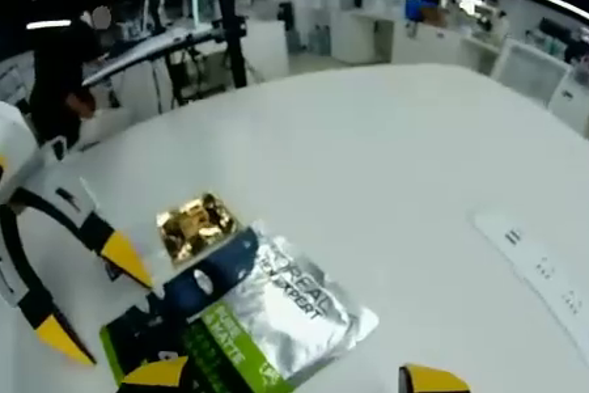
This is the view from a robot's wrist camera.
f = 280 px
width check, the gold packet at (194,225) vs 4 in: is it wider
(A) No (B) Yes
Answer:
A
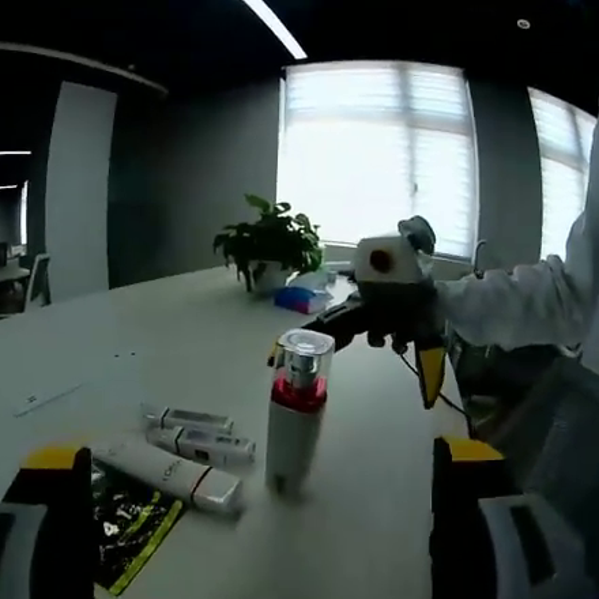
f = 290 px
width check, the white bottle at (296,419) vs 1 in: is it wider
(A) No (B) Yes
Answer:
B
